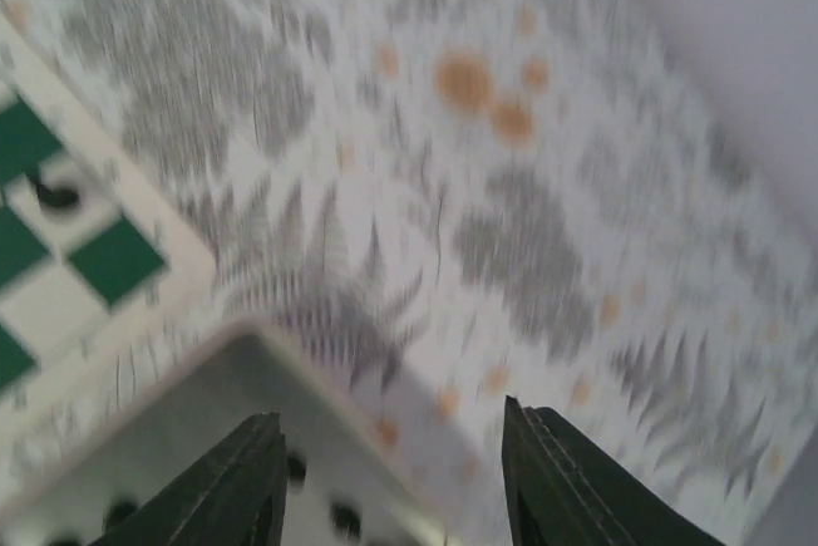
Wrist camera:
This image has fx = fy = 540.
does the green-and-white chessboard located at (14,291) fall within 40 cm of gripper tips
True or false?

True

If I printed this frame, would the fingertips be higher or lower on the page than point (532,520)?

Higher

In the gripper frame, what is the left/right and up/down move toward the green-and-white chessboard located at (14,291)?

18.6 cm left, 5.5 cm down

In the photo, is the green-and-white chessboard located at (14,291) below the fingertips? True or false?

False

